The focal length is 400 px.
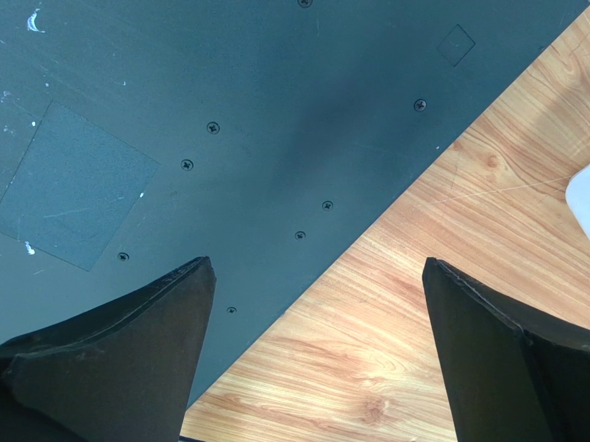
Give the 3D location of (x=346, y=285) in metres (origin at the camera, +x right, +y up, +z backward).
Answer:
(0.039, -0.049, -0.299)

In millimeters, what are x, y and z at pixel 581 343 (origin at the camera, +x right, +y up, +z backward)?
(51, -22, -66)

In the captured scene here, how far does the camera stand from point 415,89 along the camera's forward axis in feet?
0.593

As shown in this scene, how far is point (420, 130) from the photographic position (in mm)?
191

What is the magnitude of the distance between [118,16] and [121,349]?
13.7cm

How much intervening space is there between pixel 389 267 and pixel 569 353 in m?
0.235

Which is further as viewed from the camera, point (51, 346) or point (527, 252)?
point (527, 252)

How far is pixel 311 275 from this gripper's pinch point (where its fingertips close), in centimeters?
8.9

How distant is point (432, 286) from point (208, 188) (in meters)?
0.120

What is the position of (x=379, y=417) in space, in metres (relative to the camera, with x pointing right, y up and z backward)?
(0.087, -0.202, -0.400)

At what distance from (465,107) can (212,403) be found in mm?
328

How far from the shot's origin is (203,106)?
18.1 cm

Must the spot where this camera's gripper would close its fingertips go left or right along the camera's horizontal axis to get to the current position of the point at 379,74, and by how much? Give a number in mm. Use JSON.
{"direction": "right", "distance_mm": 30}

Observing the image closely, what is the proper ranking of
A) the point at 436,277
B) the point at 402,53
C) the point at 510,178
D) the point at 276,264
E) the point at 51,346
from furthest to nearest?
the point at 510,178 > the point at 276,264 > the point at 402,53 > the point at 436,277 > the point at 51,346

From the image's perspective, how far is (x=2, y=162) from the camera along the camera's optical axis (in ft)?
0.625

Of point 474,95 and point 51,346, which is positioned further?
point 474,95

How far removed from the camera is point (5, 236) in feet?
0.693

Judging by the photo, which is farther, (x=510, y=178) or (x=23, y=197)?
(x=510, y=178)

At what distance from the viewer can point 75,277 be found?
22.8cm

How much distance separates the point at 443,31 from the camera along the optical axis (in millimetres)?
168

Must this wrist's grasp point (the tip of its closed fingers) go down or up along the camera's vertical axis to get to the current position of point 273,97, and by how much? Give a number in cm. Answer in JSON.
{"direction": "up", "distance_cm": 7.3}

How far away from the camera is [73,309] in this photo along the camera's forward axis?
0.240 metres

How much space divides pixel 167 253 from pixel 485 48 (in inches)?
7.46

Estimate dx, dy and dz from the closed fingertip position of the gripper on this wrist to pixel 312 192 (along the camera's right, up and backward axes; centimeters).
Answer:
(0.1, 3.2, -5.8)

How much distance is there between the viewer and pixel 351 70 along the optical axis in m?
0.175

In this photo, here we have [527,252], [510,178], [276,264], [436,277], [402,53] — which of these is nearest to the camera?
[436,277]

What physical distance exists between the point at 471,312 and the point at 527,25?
14.2 cm
